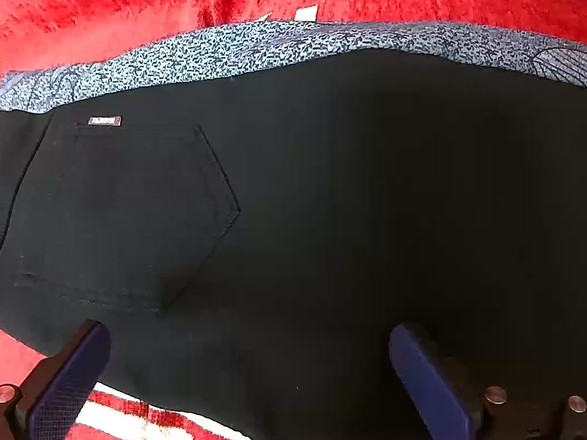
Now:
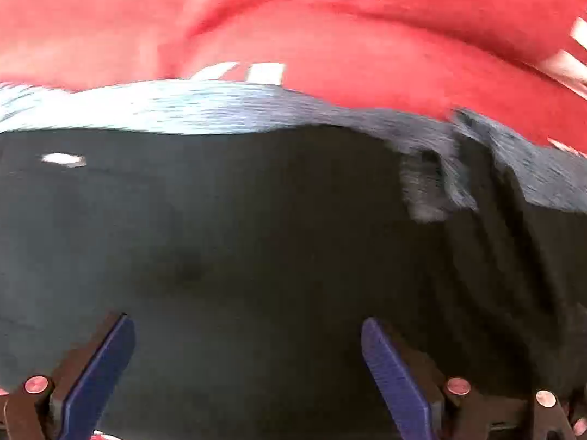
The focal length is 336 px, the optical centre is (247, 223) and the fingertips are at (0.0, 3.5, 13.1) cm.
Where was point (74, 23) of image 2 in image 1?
[111, 11]
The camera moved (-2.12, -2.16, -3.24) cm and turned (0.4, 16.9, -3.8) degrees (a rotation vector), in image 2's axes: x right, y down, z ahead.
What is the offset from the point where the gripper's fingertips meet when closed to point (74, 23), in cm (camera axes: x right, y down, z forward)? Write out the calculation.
Match in image 1: (111, 11)
Lens distortion: too large to triangulate
Depth by eye ≈ 21.8 cm
Right of the camera ≈ -14.5 cm
Down from the camera ≈ -16.8 cm
Offset = (right, down, depth) - fingertips = (-14.5, -16.8, 21.8) - (0.0, 3.5, 13.1) = (-14.5, -20.3, 8.7) cm
Between the fingers? no
